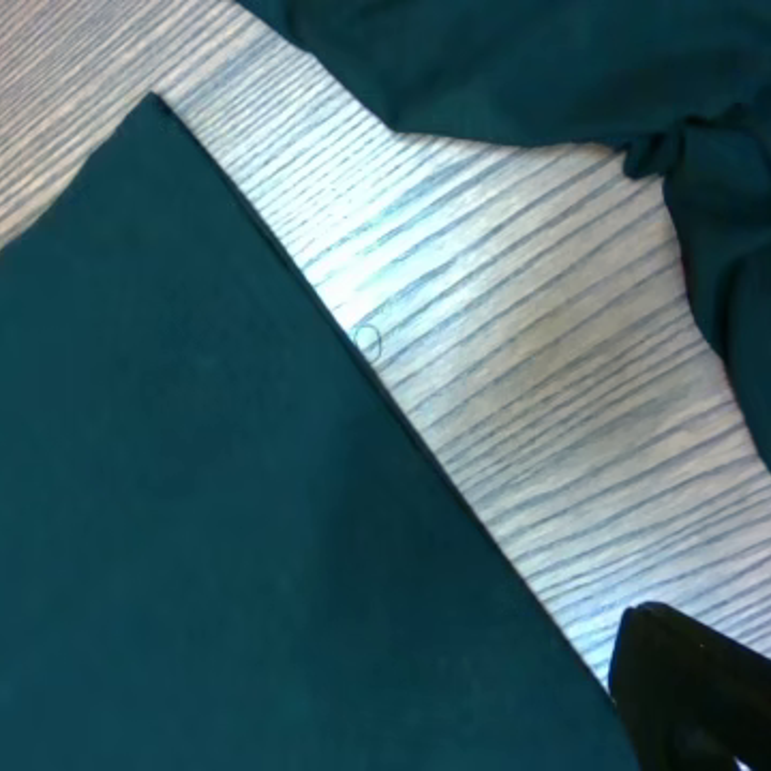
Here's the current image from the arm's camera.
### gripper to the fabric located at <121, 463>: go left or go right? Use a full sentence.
With the gripper as reference, the fabric located at <121, 463> sits to the left.

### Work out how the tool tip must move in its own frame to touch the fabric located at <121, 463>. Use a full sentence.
Measured from the fingertips in gripper coordinates, the fabric located at <121, 463> lies 0.076 metres left, 0.089 metres down and 0.193 metres forward.

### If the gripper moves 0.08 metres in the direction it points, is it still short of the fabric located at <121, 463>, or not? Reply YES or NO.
YES

